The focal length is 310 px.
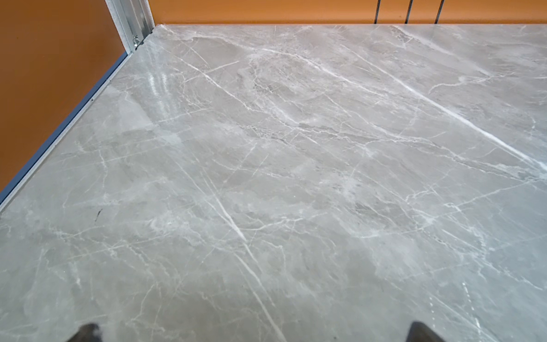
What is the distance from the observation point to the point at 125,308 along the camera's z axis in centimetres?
17.4

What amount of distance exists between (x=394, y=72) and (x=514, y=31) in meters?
0.151

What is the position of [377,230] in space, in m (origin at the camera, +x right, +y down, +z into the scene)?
(0.064, 0.034, 0.198)

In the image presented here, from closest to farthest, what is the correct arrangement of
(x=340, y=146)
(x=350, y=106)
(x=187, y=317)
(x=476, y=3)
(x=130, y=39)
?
(x=187, y=317), (x=340, y=146), (x=350, y=106), (x=476, y=3), (x=130, y=39)

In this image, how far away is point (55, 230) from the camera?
210 mm

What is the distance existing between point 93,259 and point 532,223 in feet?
0.896

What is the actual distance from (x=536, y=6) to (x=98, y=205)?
507mm

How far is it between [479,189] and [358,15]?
11.21 inches

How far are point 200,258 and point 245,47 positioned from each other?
0.250 metres

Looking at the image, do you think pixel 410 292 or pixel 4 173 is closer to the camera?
pixel 410 292

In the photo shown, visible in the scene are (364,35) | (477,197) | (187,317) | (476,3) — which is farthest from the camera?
(476,3)

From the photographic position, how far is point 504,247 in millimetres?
188

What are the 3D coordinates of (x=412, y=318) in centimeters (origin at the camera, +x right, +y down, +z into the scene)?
(7.1, 7.0, 16.5)

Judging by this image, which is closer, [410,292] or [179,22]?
[410,292]

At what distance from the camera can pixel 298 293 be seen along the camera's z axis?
176 millimetres

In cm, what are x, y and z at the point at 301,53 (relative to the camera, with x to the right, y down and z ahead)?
(3.0, -12.1, 34.0)

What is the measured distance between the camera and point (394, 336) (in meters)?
0.160

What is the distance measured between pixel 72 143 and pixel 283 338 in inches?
9.36

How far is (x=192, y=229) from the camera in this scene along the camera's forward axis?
205 millimetres

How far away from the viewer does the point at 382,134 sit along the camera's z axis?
0.829ft

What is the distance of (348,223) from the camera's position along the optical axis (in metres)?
0.202

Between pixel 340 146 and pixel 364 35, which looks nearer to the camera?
pixel 340 146

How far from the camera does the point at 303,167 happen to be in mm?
235
